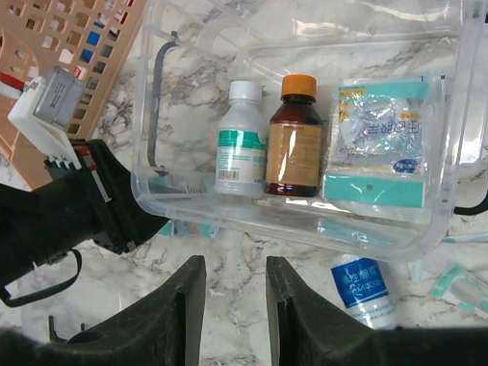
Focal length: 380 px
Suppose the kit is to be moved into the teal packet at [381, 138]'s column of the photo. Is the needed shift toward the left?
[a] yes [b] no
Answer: [b] no
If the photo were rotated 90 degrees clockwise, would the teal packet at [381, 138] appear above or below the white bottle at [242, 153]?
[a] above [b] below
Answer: [b] below
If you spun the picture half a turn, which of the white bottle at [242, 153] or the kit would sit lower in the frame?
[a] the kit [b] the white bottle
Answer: [b] the white bottle
